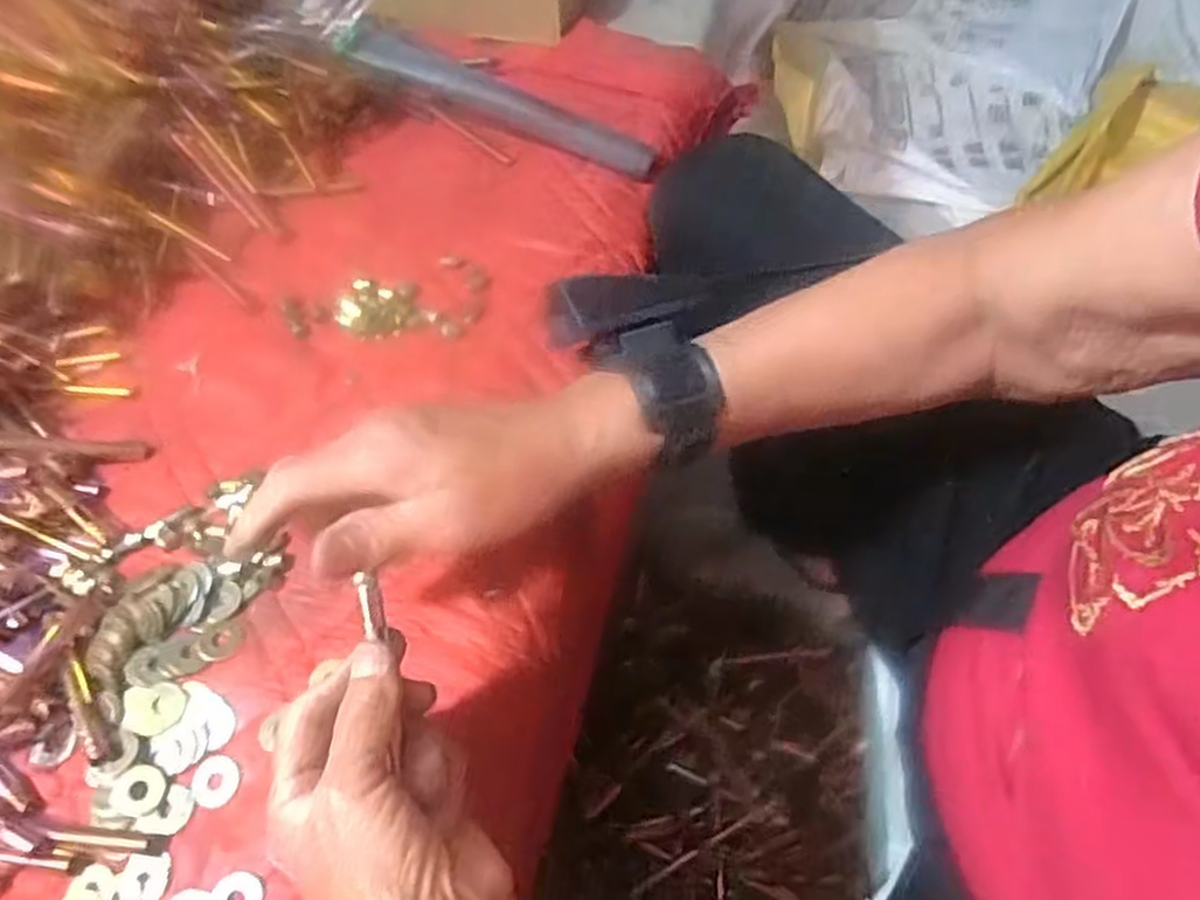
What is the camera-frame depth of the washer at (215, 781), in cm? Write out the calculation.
Edges: (216, 754), (216, 809)
Actual size parallel to the image plane ≈ 2.5 cm
Size in the image = 809 − 754 = 55 px
Focal length ≈ 840 px
Depth = focal length × actual size / size in the image = 840 × 2.5 / 55 = 38.2 cm
